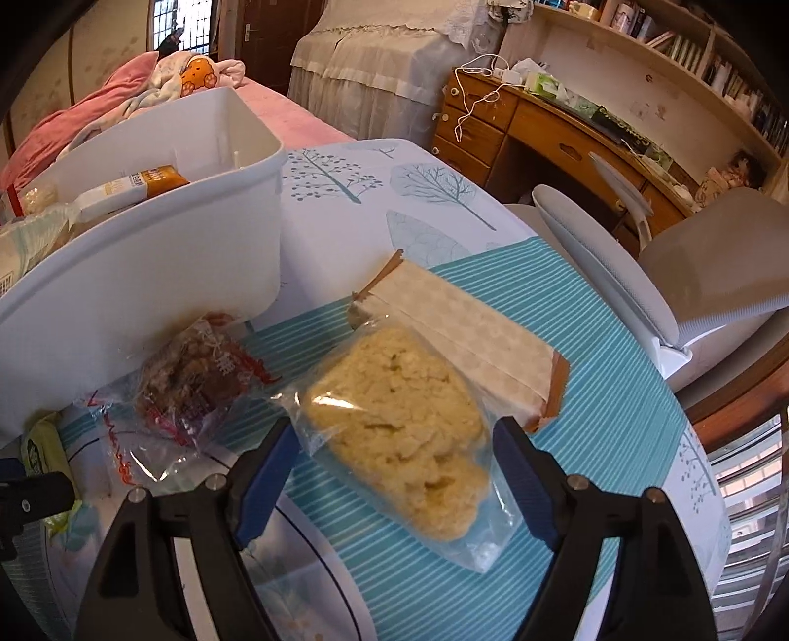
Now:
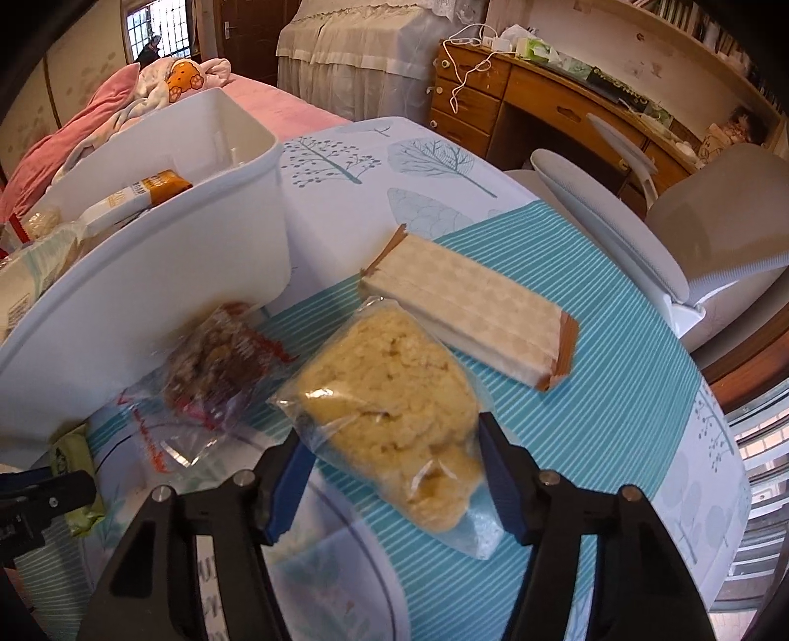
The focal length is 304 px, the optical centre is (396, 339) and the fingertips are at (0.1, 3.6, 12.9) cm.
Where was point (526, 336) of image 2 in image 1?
[517, 375]
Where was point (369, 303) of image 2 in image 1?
[370, 321]
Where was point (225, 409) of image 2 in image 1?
[199, 426]
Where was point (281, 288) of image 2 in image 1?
[268, 303]
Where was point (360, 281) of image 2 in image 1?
[351, 305]
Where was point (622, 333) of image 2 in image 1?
[611, 375]
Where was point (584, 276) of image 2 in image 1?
[577, 316]
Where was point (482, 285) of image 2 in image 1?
[475, 320]
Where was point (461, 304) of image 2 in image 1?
[454, 339]
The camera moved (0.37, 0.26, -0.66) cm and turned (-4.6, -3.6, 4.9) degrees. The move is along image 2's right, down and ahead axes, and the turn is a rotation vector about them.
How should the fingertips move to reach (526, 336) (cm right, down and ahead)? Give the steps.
Same point in image 1: (517, 375)
Lens distortion: too large to triangulate
Depth ≈ 15.1 cm
Right of the camera ≈ 6.9 cm
Down from the camera ≈ -0.2 cm
Offset = (right, down, depth) − fingertips = (6.9, -0.2, 15.1) − (0.1, 3.6, 12.9) = (6.8, -3.8, 2.2) cm
Would closing now pinch that exact spot? no
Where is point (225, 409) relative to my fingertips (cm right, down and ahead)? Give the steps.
Same point in image 1: (199, 426)
Lens distortion: too large to triangulate
Depth ≈ 11.6 cm
Right of the camera ≈ -7.5 cm
Down from the camera ≈ 3.1 cm
Offset = (right, down, depth) − fingertips = (-7.5, 3.1, 11.6) − (0.1, 3.6, 12.9) = (-7.6, -0.5, -1.3) cm
Would closing now pinch that exact spot? no
